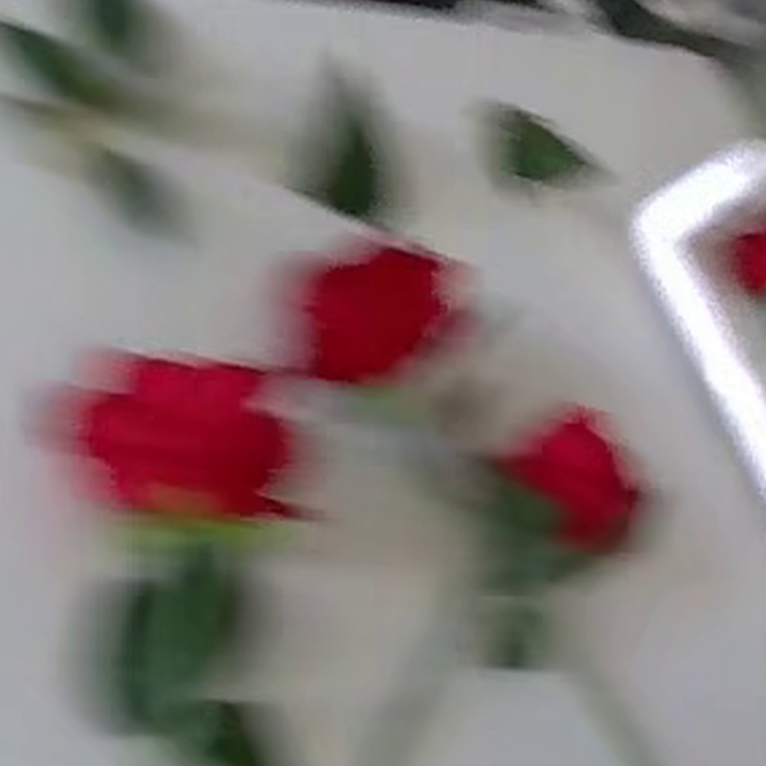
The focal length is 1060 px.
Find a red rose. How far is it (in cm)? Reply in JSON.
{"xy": [594, 494], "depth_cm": 55.0}
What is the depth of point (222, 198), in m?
0.506
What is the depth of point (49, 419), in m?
0.393
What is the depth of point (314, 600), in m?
0.454
